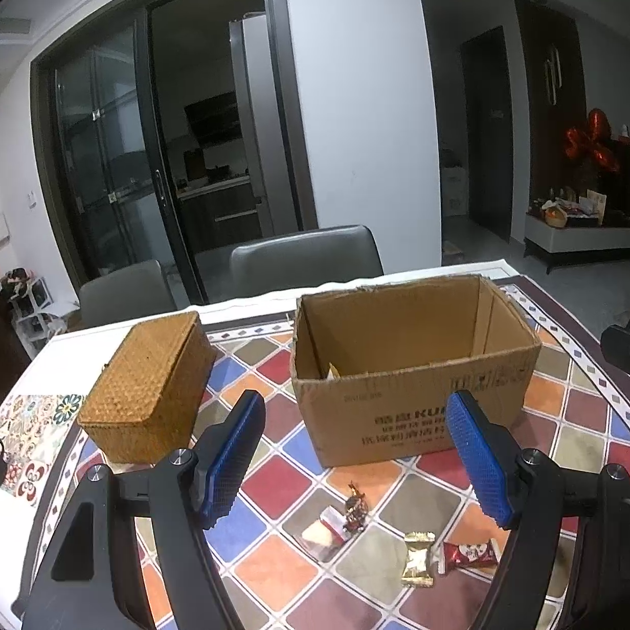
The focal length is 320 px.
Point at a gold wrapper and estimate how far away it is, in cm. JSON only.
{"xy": [417, 566], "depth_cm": 21.7}
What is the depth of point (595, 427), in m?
0.307
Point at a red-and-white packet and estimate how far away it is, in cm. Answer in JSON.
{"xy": [451, 557], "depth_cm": 21.4}
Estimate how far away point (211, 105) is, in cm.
259.5
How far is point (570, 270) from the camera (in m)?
2.137
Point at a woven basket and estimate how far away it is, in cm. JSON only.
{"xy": [139, 411], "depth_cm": 30.3}
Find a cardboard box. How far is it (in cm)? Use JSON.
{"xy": [400, 344], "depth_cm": 41.8}
